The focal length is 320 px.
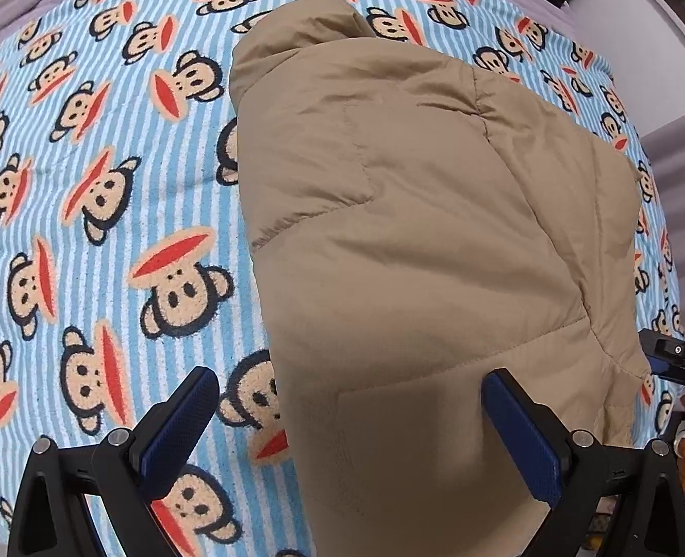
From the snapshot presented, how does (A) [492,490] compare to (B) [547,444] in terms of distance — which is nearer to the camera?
(B) [547,444]

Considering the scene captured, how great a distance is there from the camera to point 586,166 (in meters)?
0.140

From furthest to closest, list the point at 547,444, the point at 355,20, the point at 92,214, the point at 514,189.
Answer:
the point at 92,214
the point at 355,20
the point at 514,189
the point at 547,444

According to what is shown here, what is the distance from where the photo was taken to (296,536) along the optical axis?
17.0 centimetres

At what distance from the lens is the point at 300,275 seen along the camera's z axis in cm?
12.7

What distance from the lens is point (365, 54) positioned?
0.464 ft

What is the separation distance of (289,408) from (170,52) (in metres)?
0.350

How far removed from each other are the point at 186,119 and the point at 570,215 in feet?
0.956

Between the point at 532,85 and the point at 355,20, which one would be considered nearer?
the point at 355,20

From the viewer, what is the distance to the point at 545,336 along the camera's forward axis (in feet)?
0.394

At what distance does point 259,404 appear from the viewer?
0.202 m

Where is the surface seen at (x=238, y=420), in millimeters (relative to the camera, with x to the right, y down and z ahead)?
(-72, 97, 197)

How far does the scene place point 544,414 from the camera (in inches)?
2.87

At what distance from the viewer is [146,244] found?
0.207 metres

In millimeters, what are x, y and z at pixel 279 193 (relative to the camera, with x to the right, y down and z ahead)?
(-28, -38, 138)

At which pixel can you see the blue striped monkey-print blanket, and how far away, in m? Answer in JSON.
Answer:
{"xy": [88, 194], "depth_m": 0.200}

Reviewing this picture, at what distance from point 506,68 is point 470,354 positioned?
0.416 metres

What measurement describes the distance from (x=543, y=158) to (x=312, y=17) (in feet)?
0.534

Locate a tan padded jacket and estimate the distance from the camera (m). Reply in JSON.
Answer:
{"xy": [413, 246], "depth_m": 0.120}
